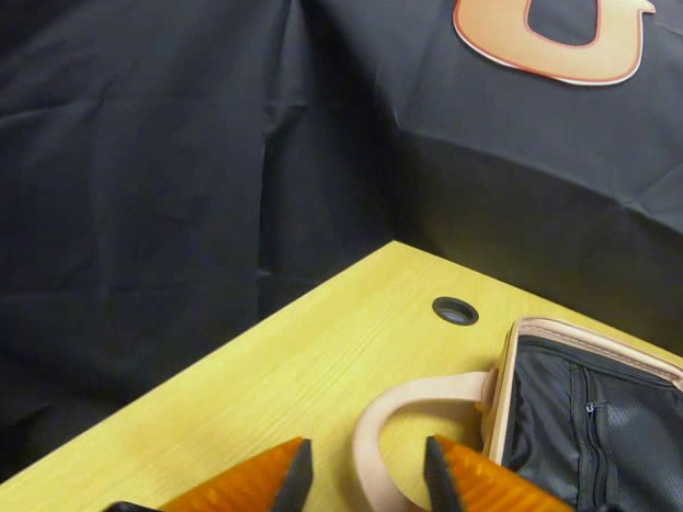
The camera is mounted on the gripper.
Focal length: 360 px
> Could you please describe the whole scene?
A light yellow wooden table stands in front of dark, draped fabric, with an open case with a dark lining and a pale pink handle at the right. Two orange gripper fingers reach in from the bottom edge, and there is a round dark-rimmed hole in the tabletop. Part of an orange shape with a pale border hangs on the fabric at the top right.
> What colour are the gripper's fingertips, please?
The gripper's fingertips are orange.
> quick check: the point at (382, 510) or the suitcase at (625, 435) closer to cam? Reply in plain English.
Of the point at (382, 510) and the suitcase at (625, 435), the lower depth value goes to the point at (382, 510).
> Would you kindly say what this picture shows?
It shows a robot gripper's view of a wooden tabletop with an open, zippered case on it, against a dark fabric backdrop.
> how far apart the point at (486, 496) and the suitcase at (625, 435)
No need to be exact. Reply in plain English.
The distance of the point at (486, 496) from the suitcase at (625, 435) is about 157 mm.
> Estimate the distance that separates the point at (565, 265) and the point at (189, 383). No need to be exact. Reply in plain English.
The 3D distance between the point at (565, 265) and the point at (189, 383) comes to 432 mm.
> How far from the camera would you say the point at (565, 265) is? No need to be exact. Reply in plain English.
From the viewpoint of this photo, the point at (565, 265) is 378 mm away.
